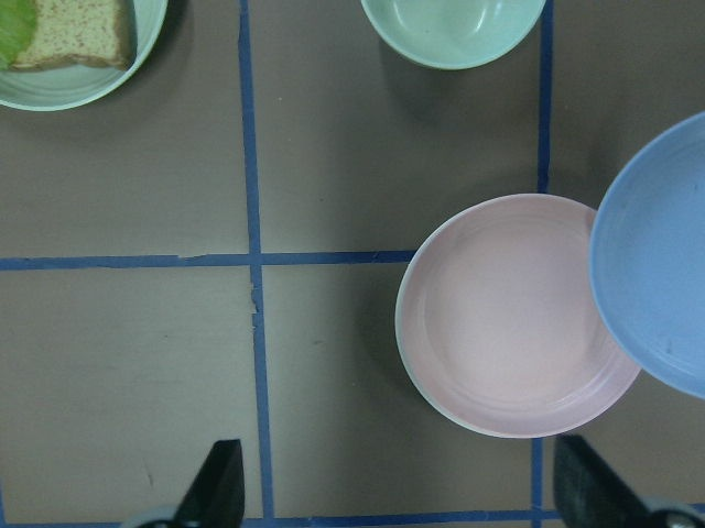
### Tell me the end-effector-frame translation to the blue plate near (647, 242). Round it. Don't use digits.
right by twenty-one centimetres, up by five centimetres and forward by twenty-three centimetres

